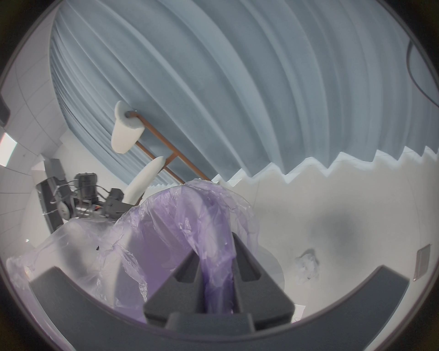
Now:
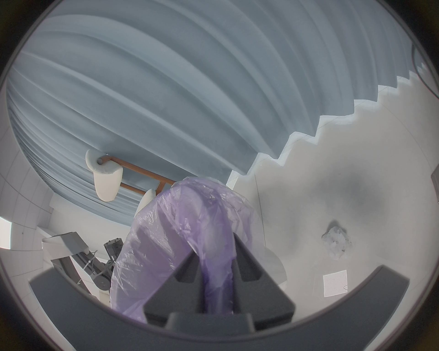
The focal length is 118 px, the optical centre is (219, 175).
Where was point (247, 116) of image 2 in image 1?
[273, 125]
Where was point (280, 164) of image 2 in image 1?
[286, 180]
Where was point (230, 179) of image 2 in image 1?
[235, 176]
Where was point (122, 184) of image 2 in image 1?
[137, 143]
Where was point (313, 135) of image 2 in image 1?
[327, 167]
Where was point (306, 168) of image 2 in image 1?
[307, 193]
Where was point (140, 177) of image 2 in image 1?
[156, 142]
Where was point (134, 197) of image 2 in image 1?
[142, 158]
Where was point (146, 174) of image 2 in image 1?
[164, 141]
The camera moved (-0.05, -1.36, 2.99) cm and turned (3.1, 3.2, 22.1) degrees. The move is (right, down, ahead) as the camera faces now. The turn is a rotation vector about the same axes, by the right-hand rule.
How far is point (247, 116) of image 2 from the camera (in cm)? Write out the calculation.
Same point in image 1: (273, 125)
Lens distortion: too large to triangulate
Depth by eye ≈ 36.8 cm
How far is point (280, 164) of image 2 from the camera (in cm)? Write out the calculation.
Same point in image 1: (286, 180)
Lens distortion: too large to triangulate
Depth by eye ≈ 54.0 cm
